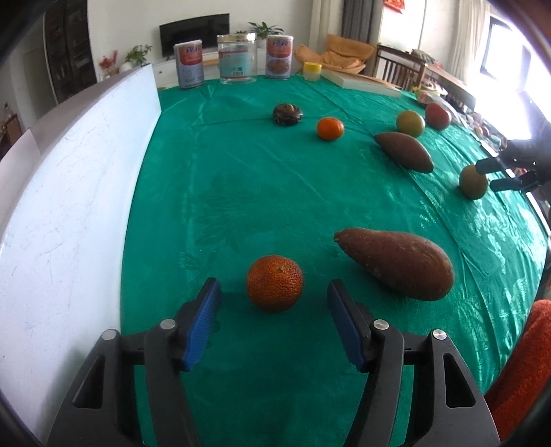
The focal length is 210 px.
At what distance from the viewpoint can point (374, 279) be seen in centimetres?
13.4

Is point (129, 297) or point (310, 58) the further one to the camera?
point (310, 58)

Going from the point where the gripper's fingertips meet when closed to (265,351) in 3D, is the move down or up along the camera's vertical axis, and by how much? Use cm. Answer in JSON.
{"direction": "down", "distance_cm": 3.5}

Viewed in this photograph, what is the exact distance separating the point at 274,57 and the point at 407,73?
2008 mm

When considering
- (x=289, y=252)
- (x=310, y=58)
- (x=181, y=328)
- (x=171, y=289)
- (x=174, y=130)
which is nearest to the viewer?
(x=181, y=328)

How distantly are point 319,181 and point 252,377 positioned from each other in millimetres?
167

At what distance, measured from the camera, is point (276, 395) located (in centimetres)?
8.9

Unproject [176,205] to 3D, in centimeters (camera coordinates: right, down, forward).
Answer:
(-8.3, -1.9, 16.9)

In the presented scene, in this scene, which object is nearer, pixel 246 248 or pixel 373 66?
pixel 246 248

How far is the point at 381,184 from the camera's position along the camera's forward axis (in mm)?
196

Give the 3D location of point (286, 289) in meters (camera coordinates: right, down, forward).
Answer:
(0.007, 0.032, 0.106)

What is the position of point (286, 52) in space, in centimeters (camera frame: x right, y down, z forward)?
(3.2, -41.6, 37.8)

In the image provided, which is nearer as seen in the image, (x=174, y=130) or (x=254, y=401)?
(x=254, y=401)

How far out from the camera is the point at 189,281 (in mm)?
129

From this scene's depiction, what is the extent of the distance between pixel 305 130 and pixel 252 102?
13.2cm

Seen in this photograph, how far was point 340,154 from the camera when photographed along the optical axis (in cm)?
22.4

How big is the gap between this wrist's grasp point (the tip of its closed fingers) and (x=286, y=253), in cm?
2.5

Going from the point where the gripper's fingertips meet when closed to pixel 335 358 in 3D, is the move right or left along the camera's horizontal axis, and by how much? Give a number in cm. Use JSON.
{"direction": "right", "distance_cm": 3.7}

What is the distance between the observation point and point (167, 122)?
0.27 metres

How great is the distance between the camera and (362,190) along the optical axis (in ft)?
0.62

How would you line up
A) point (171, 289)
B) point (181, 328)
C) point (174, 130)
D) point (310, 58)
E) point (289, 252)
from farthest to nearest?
1. point (310, 58)
2. point (174, 130)
3. point (289, 252)
4. point (171, 289)
5. point (181, 328)

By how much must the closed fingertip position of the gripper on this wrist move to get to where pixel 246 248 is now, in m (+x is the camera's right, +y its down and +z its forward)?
(-0.018, -0.021, 0.016)

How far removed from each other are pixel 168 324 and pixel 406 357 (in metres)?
0.10

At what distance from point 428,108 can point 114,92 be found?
0.56 m

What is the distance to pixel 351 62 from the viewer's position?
4.505ft

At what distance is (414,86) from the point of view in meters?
1.37

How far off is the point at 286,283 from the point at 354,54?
101.61 inches
